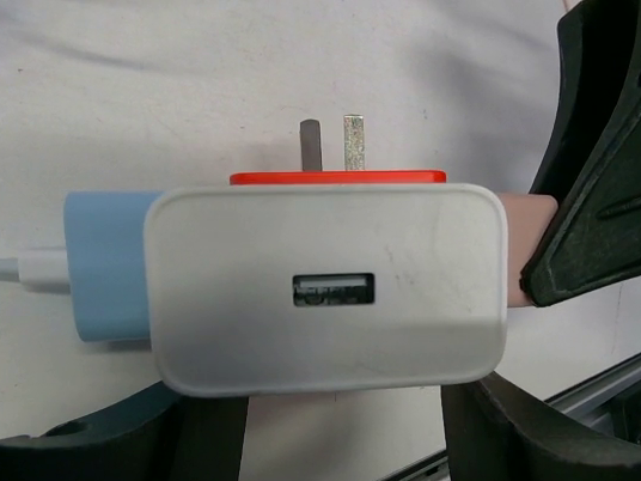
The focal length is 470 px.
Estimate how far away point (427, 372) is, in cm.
8.1
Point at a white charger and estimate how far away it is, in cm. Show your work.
Location: (288, 287)
Endpoints: (149, 295), (507, 276)
Span in the image = √((507 - 149)² + (295 - 276)²) = 359 px
True span ≈ 6.0 cm
Depth = focal length × true span / span in the image = 470 × 6.0 / 359 = 7.9 cm
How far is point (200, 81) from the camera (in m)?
0.179
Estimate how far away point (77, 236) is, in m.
0.122
